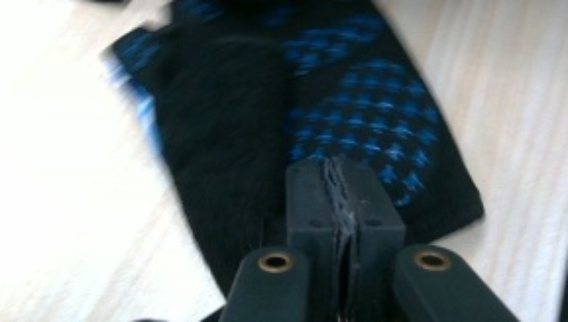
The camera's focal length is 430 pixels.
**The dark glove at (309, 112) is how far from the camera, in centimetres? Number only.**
10.8

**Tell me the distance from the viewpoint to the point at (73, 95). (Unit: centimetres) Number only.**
15.1

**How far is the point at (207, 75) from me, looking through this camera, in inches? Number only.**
4.3

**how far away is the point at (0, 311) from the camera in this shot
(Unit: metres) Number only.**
0.116

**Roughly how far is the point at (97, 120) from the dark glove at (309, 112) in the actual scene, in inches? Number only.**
3.1

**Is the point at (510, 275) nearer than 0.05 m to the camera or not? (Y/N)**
N.

